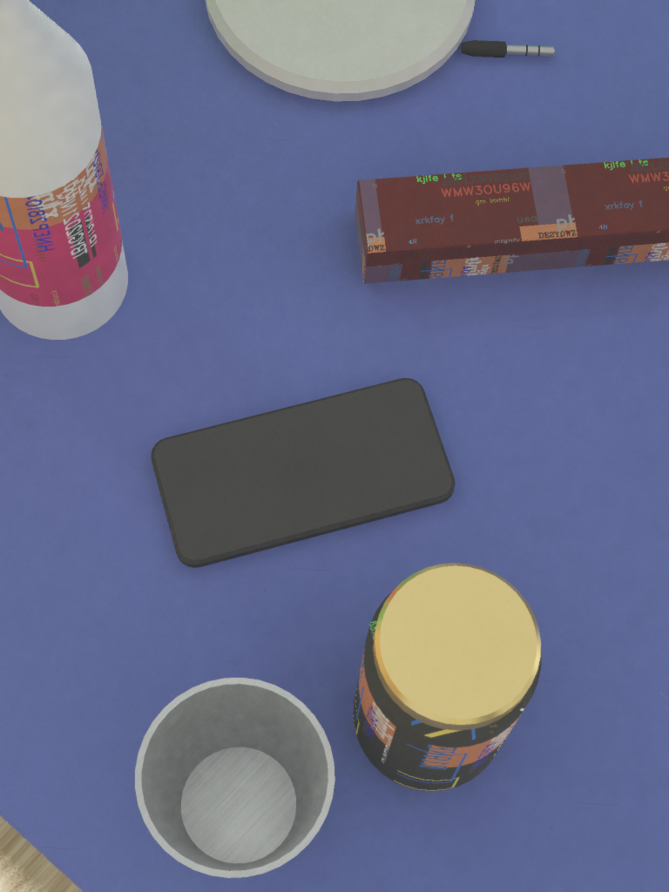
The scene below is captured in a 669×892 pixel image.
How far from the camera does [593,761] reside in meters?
0.80

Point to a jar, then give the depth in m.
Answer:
[445,675], 0.669 m

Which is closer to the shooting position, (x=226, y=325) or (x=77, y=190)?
(x=77, y=190)

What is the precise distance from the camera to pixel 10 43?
0.67 m

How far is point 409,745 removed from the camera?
70.6cm

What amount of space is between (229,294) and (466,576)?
0.28 m

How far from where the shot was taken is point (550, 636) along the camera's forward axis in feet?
2.71

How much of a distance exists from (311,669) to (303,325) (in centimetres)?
19.8

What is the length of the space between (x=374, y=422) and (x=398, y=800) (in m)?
0.20

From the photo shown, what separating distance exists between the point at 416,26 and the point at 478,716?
46.5 cm

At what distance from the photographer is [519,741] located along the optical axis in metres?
0.80

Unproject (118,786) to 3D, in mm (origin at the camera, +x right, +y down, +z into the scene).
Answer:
(-107, 169, 789)

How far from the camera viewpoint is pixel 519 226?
0.88m

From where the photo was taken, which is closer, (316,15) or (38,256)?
(38,256)

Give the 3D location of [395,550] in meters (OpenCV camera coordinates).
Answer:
(0.033, 0.055, 0.841)

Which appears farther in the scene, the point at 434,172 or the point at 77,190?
the point at 434,172

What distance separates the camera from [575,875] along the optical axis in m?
0.78

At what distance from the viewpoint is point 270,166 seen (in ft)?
3.05

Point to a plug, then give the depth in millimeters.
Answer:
[503,49], 957 millimeters
